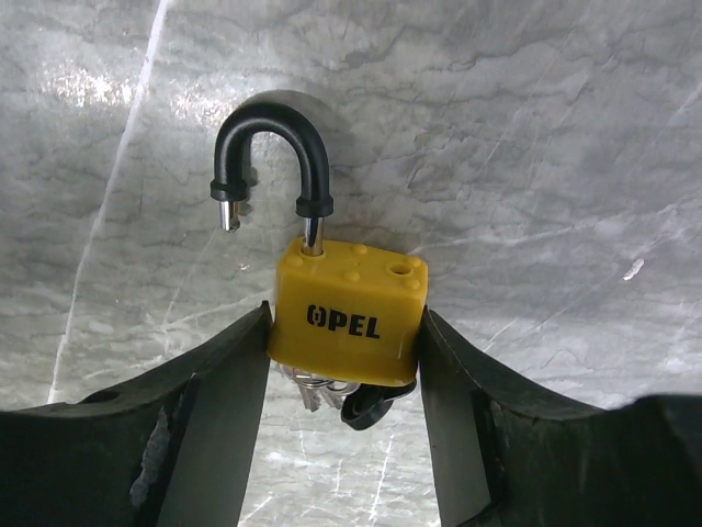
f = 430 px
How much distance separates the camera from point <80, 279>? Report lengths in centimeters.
16.0 centimeters
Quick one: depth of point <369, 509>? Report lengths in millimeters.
246 millimeters
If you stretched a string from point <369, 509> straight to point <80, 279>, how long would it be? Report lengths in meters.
0.195 meters
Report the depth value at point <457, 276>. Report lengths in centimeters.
14.5 centimeters
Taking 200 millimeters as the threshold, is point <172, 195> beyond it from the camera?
no
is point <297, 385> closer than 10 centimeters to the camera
no
